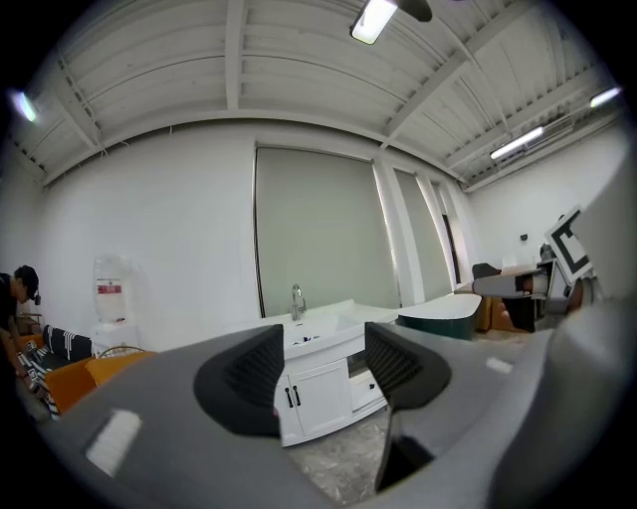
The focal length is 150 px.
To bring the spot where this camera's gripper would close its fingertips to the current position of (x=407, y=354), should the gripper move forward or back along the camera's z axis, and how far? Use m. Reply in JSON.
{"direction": "back", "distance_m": 0.058}

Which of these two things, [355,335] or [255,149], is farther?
[255,149]

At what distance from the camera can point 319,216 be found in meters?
1.444

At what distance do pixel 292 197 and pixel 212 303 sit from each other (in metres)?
1.126

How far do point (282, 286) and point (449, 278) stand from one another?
8.329 ft

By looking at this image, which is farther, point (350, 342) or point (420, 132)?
point (420, 132)

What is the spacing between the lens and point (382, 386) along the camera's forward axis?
0.218ft

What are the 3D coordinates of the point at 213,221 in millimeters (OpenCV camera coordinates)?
(-794, -240, 970)

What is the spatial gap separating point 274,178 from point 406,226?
1582 mm

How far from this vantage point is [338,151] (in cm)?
166.6

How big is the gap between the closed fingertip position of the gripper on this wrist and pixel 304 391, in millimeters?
746

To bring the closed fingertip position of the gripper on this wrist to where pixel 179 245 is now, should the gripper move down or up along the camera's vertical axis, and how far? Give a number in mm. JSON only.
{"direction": "up", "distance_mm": 113}

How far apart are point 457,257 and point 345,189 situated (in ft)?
8.436

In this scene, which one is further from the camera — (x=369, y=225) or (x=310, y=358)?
(x=369, y=225)

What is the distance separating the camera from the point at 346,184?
1.654 meters

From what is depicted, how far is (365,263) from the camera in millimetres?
1524

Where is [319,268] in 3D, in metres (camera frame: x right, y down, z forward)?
(0.000, 0.141, 1.339)

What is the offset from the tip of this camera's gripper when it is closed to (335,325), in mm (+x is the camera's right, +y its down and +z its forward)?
(108, 475, 918)

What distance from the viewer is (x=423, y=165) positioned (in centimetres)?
214.2

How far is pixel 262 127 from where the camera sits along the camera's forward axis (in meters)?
1.244

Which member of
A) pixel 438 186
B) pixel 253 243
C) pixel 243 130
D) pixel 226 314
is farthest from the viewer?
pixel 438 186

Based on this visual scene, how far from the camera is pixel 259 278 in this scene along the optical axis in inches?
45.15

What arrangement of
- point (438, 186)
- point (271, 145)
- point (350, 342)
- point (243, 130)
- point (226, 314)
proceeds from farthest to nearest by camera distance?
point (438, 186), point (271, 145), point (243, 130), point (226, 314), point (350, 342)

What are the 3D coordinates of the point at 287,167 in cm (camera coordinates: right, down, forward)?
(-34.4, -90.2, 142.9)

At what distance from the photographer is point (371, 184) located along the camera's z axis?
1.806 meters

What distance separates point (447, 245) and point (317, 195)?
213.4 centimetres

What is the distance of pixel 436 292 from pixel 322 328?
6.005 feet
